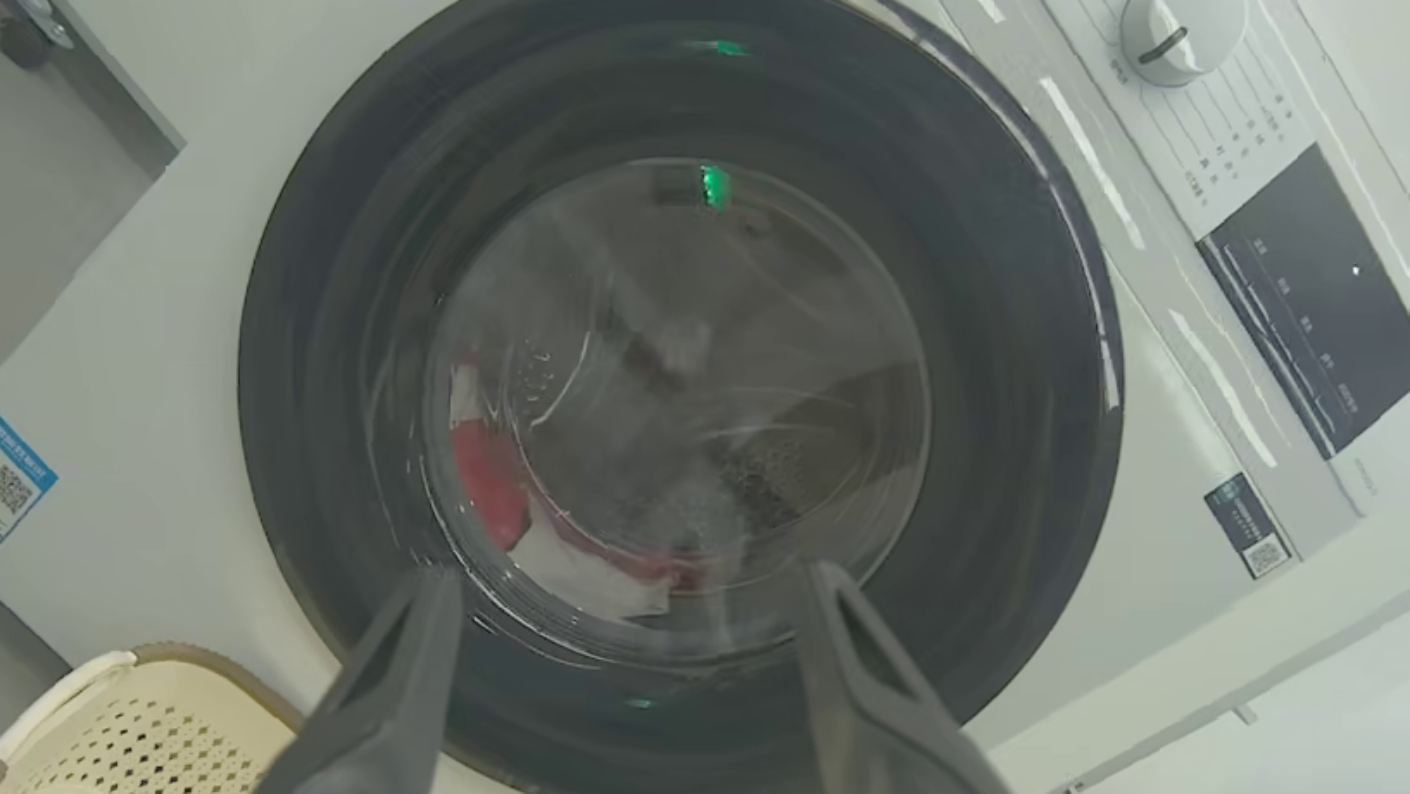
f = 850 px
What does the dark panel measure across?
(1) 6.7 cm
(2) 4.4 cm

(1) 6.7 cm

